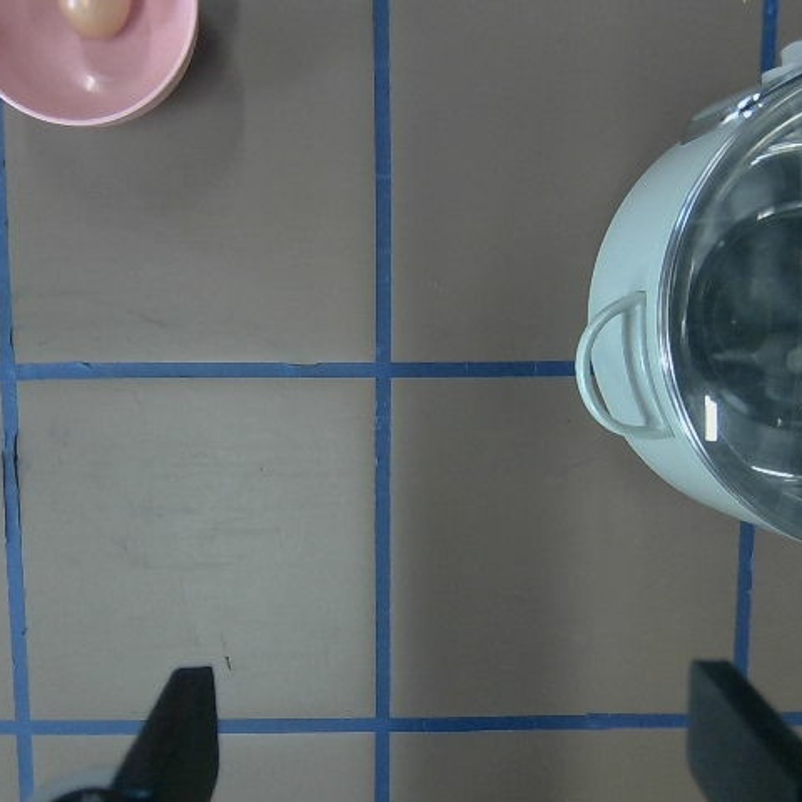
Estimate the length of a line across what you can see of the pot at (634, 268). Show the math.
Physical size ≈ 21.5 cm
Edges: (745, 92), (745, 523)
Size in the image = 523 − 92 = 431 px
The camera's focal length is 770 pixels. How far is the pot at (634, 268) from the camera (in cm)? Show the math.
Depth = focal length × physical size / size in the image = 770 × 21.5 / 431 = 38.4 cm
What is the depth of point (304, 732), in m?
0.52
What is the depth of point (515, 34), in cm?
48.2
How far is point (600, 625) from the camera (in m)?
0.52
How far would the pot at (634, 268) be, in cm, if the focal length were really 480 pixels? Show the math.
Depth = focal length × physical size / size in the image = 480 × 21.5 / 431 = 23.9 cm
